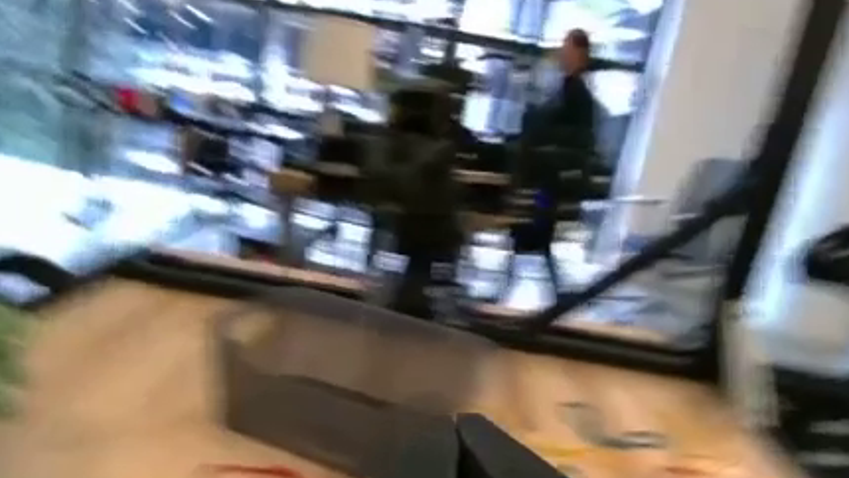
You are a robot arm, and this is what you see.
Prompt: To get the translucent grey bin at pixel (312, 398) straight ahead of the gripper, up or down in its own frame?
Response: down

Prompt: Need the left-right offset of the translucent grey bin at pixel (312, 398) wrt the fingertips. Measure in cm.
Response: 7.4 cm to the left

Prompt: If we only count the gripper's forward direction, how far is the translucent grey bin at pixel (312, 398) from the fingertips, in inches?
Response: 12.0 in

